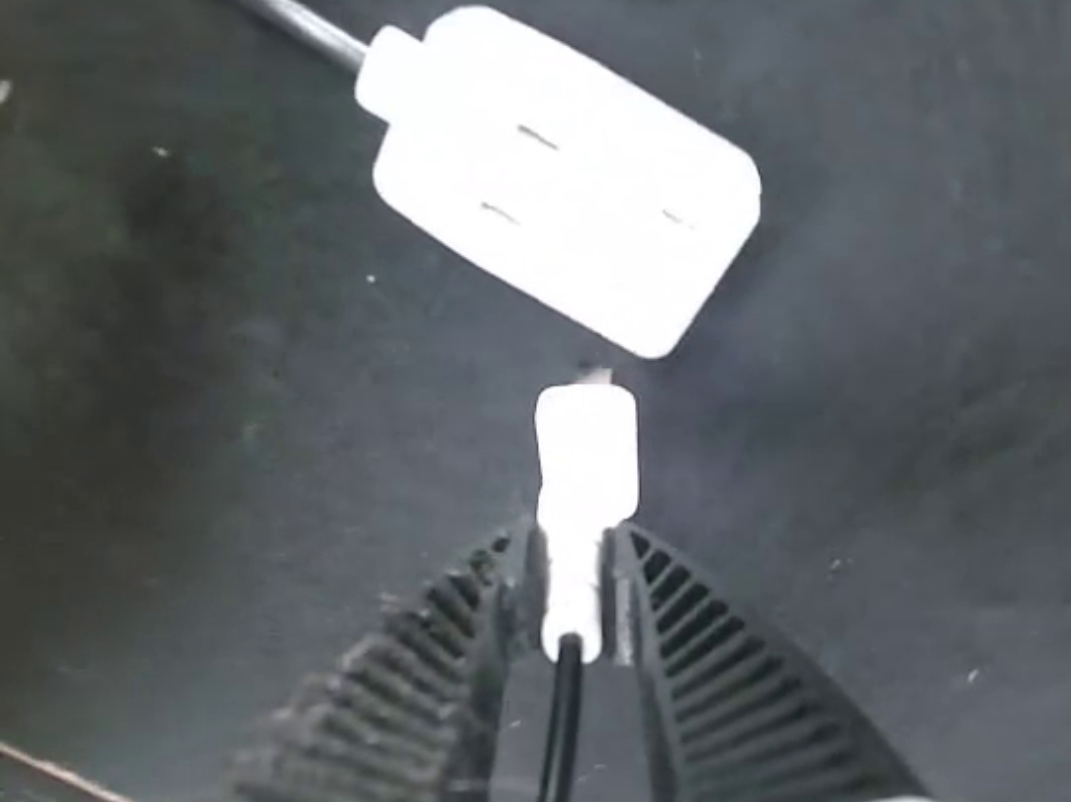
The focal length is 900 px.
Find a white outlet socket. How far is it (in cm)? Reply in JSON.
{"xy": [565, 181], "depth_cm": 12.0}
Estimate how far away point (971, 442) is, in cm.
15.8
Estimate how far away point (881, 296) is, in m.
0.147
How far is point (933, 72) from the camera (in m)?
0.130
